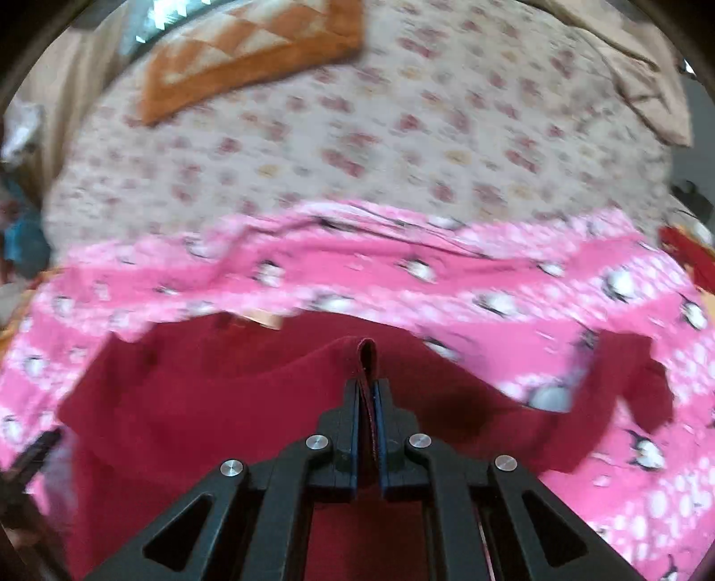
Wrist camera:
the spot at pixel x=136, y=244 or the spot at pixel x=584, y=353 farther away: The spot at pixel x=136, y=244
viewer distance to the pink sheet seen at x=447, y=277: 314 millimeters
